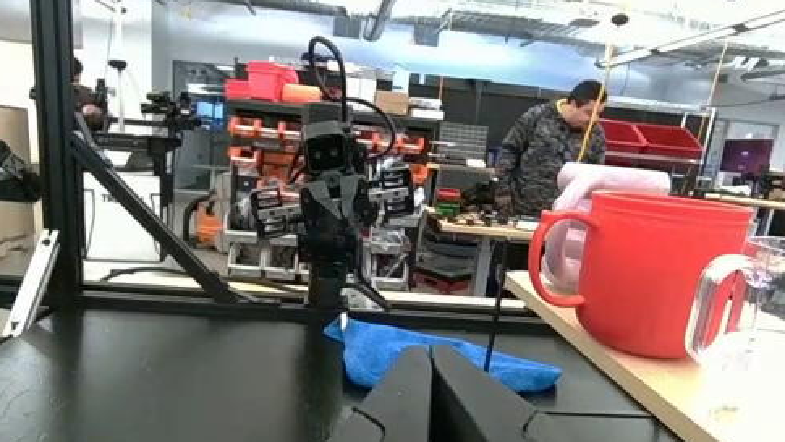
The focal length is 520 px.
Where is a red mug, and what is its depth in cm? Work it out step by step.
Position in the image: (657, 233)
Edges: (619, 348), (647, 195)
Apparent size = √((647 − 619)² + (348 − 195)²) = 156 px
Actual size ≈ 9.3 cm
Distance from the camera = focal length × actual size / apparent size = 520 × 9.3 / 156 = 31.0 cm
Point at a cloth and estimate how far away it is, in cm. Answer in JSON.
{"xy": [374, 340], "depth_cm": 67.1}
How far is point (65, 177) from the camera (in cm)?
70.1
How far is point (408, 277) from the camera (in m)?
2.737
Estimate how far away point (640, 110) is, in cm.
474.3
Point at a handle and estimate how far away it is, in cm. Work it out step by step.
Position in the image: (725, 264)
Edges: (684, 348), (738, 254)
Apparent size = √((738 − 684)² + (348 − 254)²) = 108 px
Actual size ≈ 4.8 cm
Distance from the camera = focal length × actual size / apparent size = 520 × 4.8 / 108 = 23.1 cm
